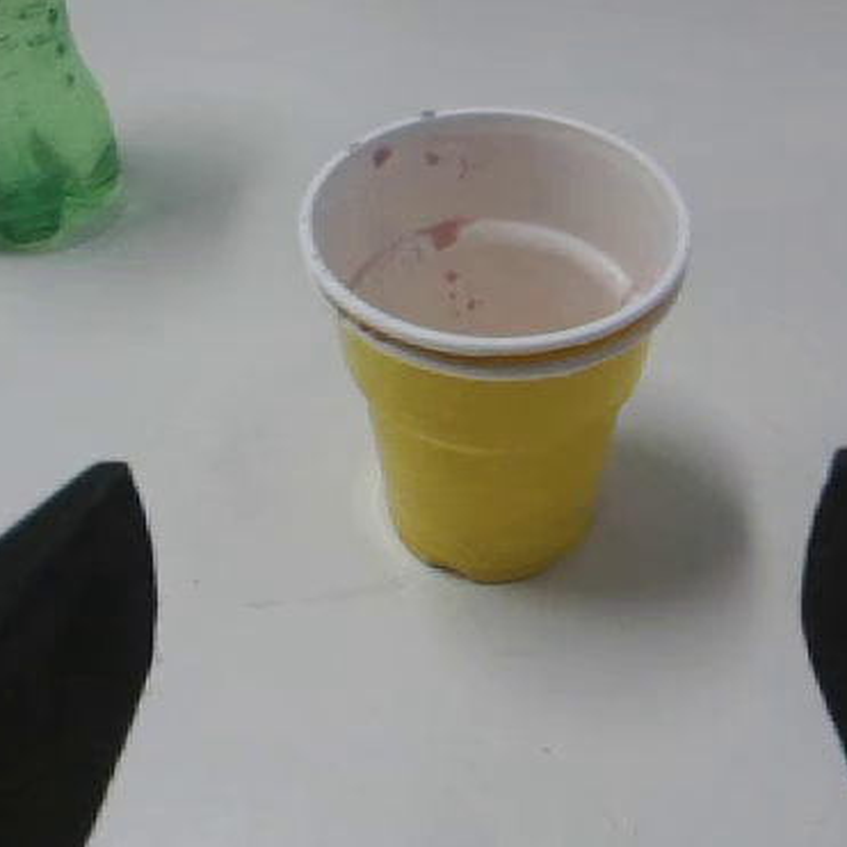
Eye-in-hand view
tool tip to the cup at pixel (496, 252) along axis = 13 centimetres
